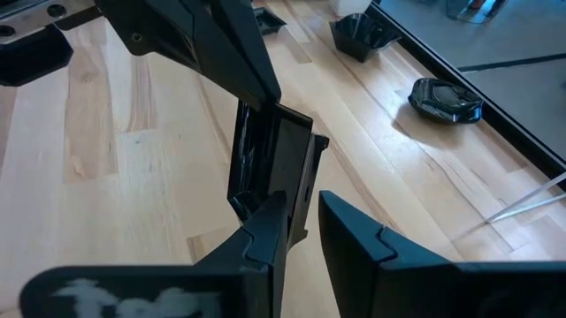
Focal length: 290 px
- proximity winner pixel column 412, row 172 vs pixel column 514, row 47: Pixel column 412, row 172
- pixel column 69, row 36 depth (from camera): 37 cm
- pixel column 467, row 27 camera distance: 276 cm
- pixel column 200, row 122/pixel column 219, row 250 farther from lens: Pixel column 200, row 122
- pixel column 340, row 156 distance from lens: 31 cm
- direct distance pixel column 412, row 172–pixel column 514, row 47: 320 cm
